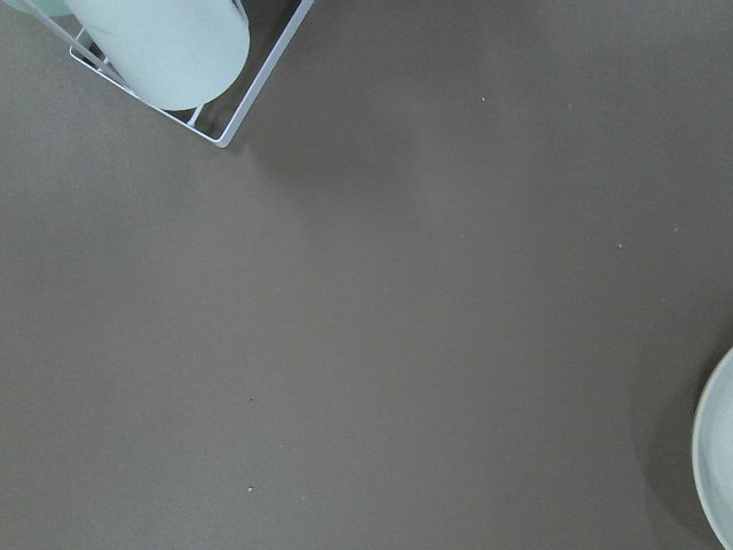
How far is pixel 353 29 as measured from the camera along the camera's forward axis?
37.8 centimetres

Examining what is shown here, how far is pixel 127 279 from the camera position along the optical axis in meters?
0.38

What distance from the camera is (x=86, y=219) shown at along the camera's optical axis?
0.38 metres

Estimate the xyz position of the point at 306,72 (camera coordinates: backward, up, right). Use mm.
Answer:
(-378, 146, -43)

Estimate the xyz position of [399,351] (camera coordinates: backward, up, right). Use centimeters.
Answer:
(-36.8, -5.0, 2.2)

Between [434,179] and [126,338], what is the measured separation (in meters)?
0.24

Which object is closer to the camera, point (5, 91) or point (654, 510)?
point (654, 510)

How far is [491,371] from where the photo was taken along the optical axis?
36.4 centimetres

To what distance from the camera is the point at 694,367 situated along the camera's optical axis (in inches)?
14.12

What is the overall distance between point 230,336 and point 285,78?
0.612ft

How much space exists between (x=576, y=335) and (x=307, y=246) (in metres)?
0.19

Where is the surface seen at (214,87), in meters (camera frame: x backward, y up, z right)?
(-0.288, 0.103, -0.082)

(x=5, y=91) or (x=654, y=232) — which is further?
(x=5, y=91)

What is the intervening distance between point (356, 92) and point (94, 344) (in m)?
0.26

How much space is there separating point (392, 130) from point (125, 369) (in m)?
0.25

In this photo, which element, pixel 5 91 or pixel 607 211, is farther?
pixel 5 91

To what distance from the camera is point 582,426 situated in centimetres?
36.0

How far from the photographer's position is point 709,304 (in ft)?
1.18

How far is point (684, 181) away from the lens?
36.3 centimetres

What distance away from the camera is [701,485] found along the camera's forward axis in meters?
0.34

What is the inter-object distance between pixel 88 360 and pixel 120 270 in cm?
6.7
